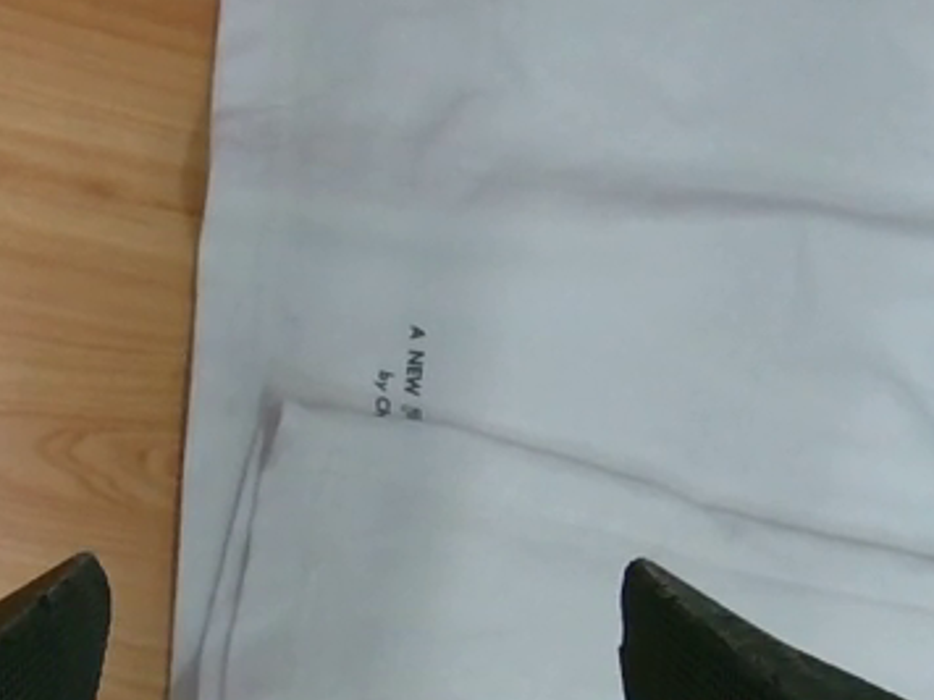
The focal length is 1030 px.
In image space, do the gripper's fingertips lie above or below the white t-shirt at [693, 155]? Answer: below
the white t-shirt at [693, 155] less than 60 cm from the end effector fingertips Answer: yes
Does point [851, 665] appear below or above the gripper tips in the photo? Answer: below
